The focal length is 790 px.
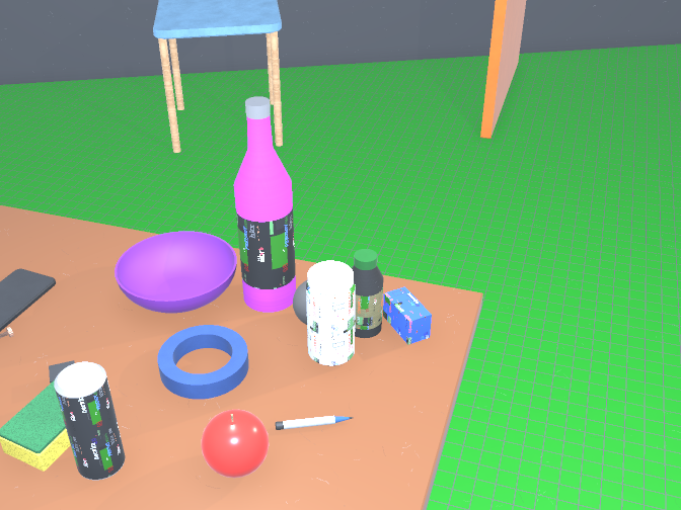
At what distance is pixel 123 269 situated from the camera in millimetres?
1128

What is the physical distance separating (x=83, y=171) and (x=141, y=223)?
17.59 inches

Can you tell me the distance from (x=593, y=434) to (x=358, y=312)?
96.7 cm

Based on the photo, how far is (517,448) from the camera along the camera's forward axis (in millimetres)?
1743

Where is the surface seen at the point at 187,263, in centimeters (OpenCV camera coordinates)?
(-23.0, 1.3, 118.6)

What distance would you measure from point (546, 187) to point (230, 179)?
1.071 metres

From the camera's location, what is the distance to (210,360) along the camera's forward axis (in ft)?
3.362

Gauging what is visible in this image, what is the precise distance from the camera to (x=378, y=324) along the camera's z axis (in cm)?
106.0

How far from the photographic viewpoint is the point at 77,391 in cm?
78.9

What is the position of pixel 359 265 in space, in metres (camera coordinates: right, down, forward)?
(0.024, 0.014, 1.009)

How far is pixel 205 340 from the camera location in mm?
1038

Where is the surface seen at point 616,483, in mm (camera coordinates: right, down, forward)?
(570, 473, 1669)

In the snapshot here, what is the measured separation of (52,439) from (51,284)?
0.341m

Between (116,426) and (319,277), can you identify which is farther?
(319,277)

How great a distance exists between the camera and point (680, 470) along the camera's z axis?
1699 mm

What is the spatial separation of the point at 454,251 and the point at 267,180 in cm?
143.9

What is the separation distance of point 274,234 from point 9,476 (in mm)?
428

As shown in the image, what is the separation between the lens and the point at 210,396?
0.967m

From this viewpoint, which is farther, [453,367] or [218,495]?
[453,367]

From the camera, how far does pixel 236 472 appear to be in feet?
2.747
